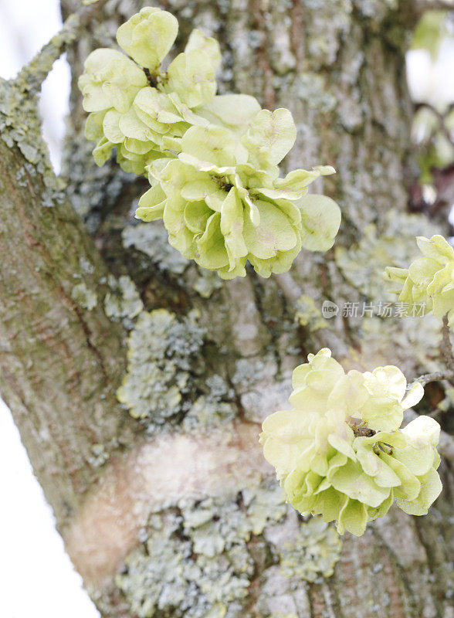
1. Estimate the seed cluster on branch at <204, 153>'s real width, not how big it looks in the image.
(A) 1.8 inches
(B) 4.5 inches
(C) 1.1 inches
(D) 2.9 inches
A
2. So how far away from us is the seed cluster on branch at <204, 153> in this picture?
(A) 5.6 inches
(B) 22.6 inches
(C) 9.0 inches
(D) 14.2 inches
C
